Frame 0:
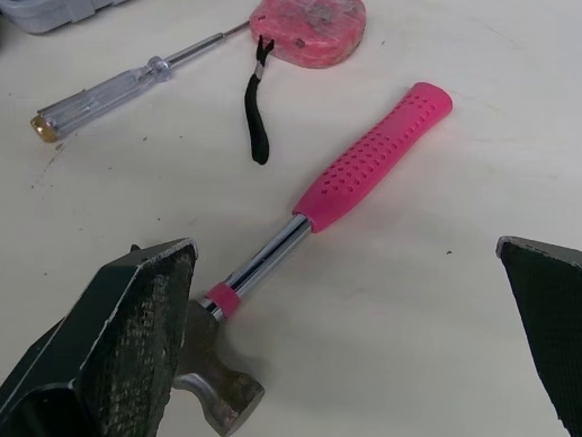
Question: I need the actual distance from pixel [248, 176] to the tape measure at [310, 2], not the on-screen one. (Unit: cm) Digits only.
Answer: 11.4

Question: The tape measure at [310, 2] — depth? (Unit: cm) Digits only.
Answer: 24.4

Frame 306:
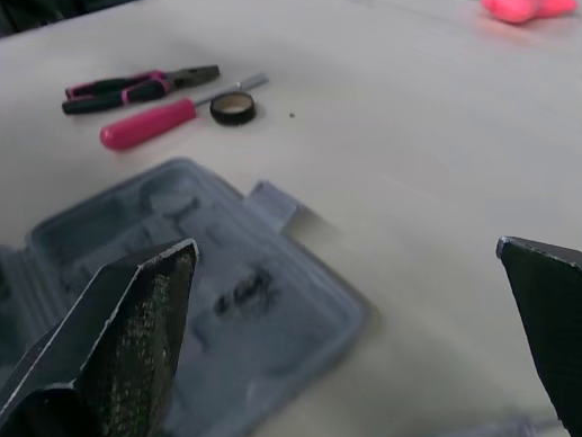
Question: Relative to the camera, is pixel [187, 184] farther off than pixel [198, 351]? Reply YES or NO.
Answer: YES

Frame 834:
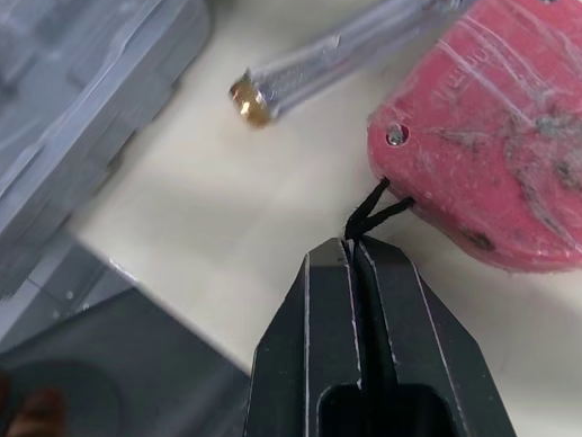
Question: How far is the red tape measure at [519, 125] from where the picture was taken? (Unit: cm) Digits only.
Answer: 8.3

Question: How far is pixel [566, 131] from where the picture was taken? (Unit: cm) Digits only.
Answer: 8.1

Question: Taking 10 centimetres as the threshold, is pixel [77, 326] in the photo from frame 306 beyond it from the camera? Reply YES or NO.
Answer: NO

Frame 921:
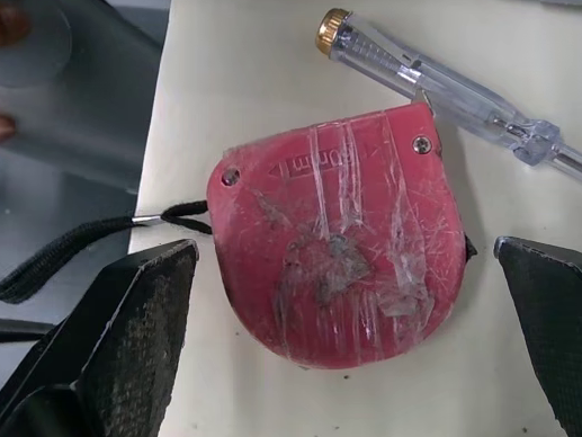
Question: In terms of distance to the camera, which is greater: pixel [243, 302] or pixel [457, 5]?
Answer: pixel [457, 5]

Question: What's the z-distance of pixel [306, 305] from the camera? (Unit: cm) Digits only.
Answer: 9.8

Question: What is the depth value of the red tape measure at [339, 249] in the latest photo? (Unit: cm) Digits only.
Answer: 9.8

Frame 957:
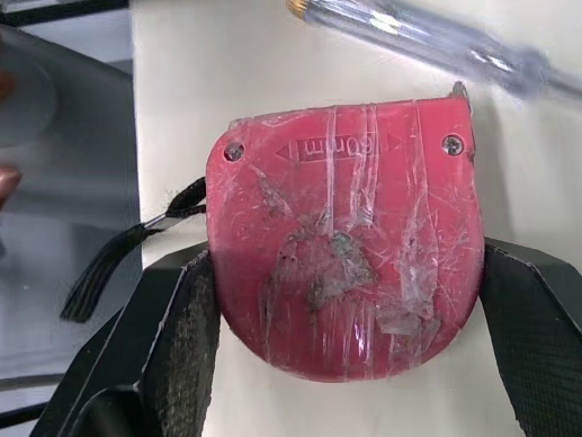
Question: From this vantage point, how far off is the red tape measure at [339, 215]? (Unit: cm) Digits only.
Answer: 9.0

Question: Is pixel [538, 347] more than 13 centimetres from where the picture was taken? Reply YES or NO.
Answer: NO

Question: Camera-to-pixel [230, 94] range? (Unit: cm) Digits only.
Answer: 12.4

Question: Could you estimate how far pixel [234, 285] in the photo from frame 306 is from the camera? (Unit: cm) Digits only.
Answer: 23.8

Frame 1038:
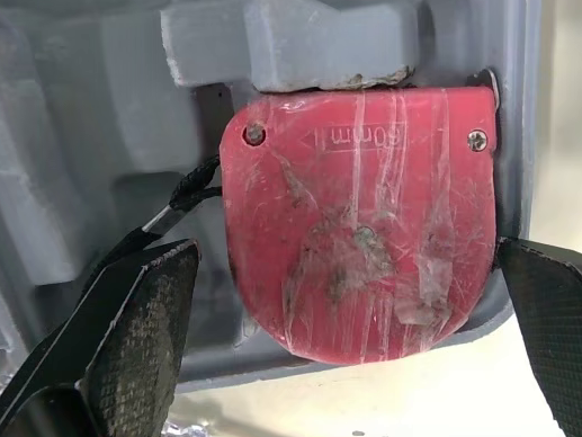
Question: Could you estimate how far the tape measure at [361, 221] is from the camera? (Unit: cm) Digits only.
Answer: 8.7

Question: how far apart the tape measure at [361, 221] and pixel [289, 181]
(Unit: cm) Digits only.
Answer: 1.6

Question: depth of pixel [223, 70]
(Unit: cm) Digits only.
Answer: 8.7

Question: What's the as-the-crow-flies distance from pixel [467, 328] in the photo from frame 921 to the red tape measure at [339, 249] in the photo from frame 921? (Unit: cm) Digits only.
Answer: 4.0

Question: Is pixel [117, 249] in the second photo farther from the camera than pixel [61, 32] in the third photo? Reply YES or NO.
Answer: YES

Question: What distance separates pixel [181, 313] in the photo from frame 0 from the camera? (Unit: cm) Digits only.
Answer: 9.2

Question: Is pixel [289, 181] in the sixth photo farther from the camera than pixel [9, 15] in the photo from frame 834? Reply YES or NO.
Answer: NO

